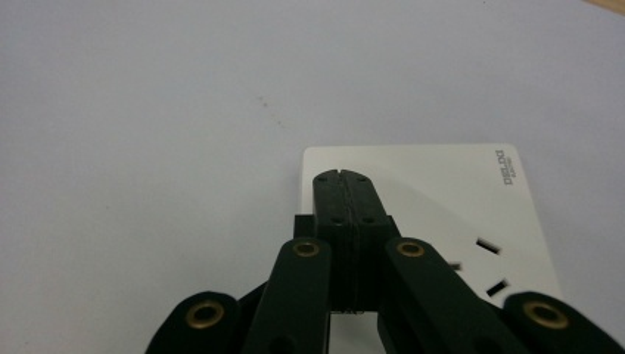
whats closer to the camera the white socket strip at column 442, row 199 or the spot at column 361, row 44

white socket strip at column 442, row 199

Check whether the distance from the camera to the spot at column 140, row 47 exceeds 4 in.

yes

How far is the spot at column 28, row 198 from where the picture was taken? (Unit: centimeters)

15.6

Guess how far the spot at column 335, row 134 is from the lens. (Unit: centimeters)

16.1

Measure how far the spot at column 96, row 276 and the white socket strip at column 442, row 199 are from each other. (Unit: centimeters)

14.6

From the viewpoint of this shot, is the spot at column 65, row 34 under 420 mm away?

yes

